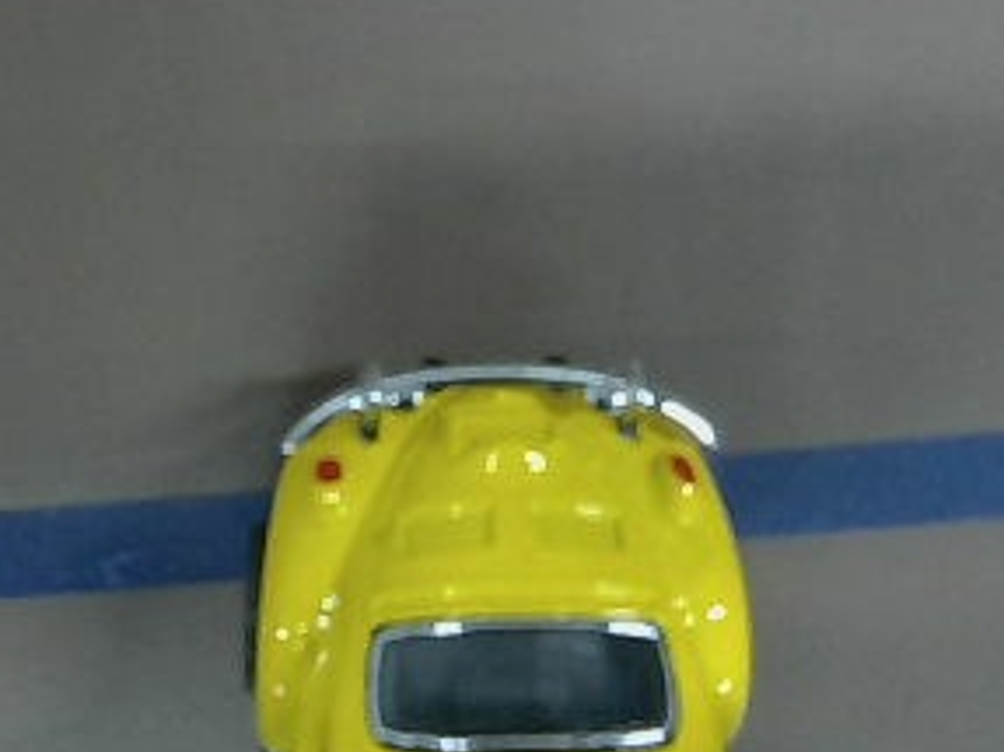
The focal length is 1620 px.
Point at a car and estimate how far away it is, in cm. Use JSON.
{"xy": [498, 599], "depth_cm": 14.1}
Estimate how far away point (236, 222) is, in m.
0.168
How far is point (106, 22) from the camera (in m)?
0.162
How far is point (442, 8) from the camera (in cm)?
16.3
